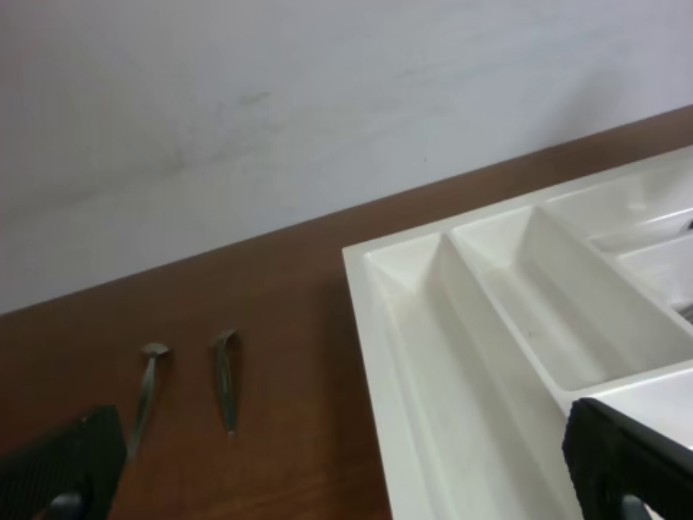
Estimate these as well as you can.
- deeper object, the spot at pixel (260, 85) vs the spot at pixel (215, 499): spot at pixel (260, 85)
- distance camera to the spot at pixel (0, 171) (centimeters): 56.0
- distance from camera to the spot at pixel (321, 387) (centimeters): 35.2
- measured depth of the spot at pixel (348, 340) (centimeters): 39.1
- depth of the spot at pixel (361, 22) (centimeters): 52.7
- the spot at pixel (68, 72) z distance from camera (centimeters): 52.1
